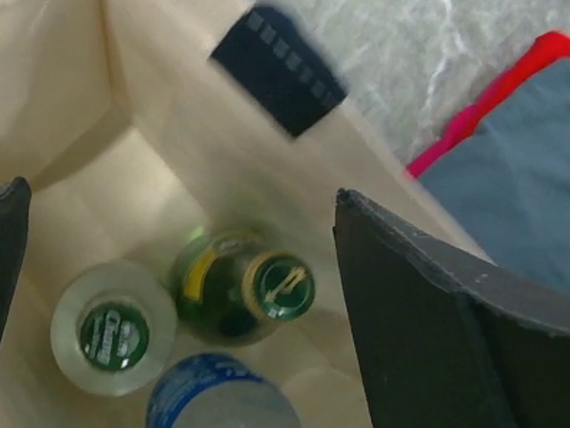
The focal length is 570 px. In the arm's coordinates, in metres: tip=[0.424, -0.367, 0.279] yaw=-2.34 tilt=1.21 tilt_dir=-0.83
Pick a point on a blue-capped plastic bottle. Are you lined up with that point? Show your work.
Blue-capped plastic bottle: at (219, 420)
Going straight down, the gripper lands at: (137, 273)
Error right in the picture ≈ 0.027 m
Error up in the picture ≈ -0.066 m
Picture right, in the arm's axes = (cos(yaw), sin(yaw)) = (cos(-2.34), sin(-2.34)) = (-0.696, -0.718)
Picture up, in the arm's axes = (-sin(yaw), cos(yaw)) = (0.718, -0.696)
Move = error right · picture right + error up · picture up = 0.027 · (-0.696, -0.718) + (-0.066) · (0.718, -0.696) = (-0.066, 0.027) m
Target = tip + move = (0.424, -0.367) + (-0.066, 0.027) = (0.358, -0.340) m
Distance to move = √((-0.066)² + 0.027²) = 0.071 m
Lined up (within 0.02 m)? 0.071 ≥ 0.02, so no
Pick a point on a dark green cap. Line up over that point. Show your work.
Dark green cap: at (112, 330)
Going straight down, the gripper lands at: (137, 273)
Error right in the picture ≈ -0.015 m
Error up in the picture ≈ -0.034 m
Picture right, in the arm's axes = (cos(yaw), sin(yaw)) = (cos(-2.34), sin(-2.34)) = (-0.696, -0.718)
Picture up, in the arm's axes = (-sin(yaw), cos(yaw)) = (0.718, -0.696)
Move = error right · picture right + error up · picture up = -0.015 · (-0.696, -0.718) + (-0.034) · (0.718, -0.696) = (-0.014, 0.034) m
Target = tip + move = (0.424, -0.367) + (-0.014, 0.034) = (0.410, -0.333) m
Distance to move = √((-0.014)² + 0.034²) = 0.037 m
Lined up already (within 0.02 m)? 0.037 ≥ 0.02, so no
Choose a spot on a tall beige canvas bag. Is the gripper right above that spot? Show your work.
Tall beige canvas bag: at (39, 48)
Going straight down, the gripper lands at: (137, 273)
Error right in the picture ≈ -0.050 m
Error up in the picture ≈ 0.069 m
Picture right, in the arm's axes = (cos(yaw), sin(yaw)) = (cos(-2.34), sin(-2.34)) = (-0.696, -0.718)
Picture up, in the arm's axes = (-sin(yaw), cos(yaw)) = (0.718, -0.696)
Move = error right · picture right + error up · picture up = -0.050 · (-0.696, -0.718) + 0.069 · (0.718, -0.696) = (0.084, -0.012) m
Target = tip + move = (0.424, -0.367) + (0.084, -0.012) = (0.508, -0.379) m
Distance to move = √(0.084² + (-0.012)²) = 0.085 m
Lined up (within 0.02 m)? 0.085 ≥ 0.02, so no
